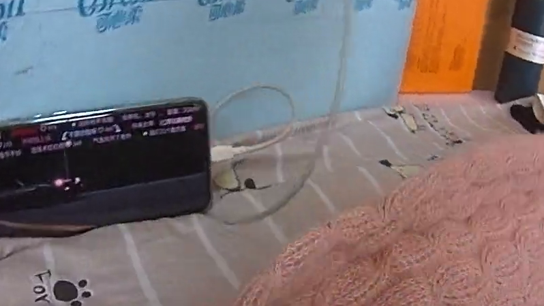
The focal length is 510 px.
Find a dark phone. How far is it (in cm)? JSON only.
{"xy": [76, 170], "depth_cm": 28.1}
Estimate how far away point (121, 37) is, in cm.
29.6
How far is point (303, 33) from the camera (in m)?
0.405
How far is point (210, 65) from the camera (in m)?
0.353
